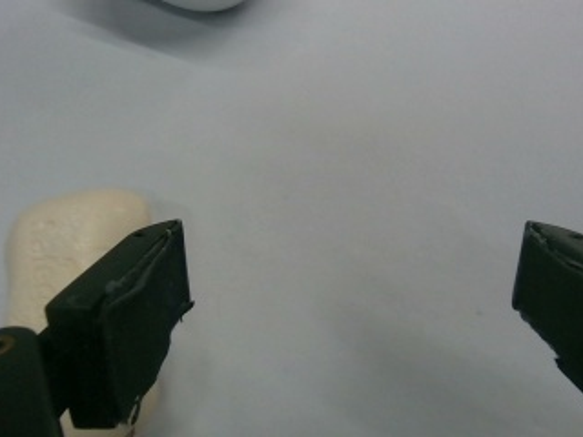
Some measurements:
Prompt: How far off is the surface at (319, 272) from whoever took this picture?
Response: Approx. 16.1 cm.

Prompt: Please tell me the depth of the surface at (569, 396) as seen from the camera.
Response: Approx. 13.4 cm.

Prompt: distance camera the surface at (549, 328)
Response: Approx. 7.7 cm.

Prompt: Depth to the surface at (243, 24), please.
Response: Approx. 24.3 cm.

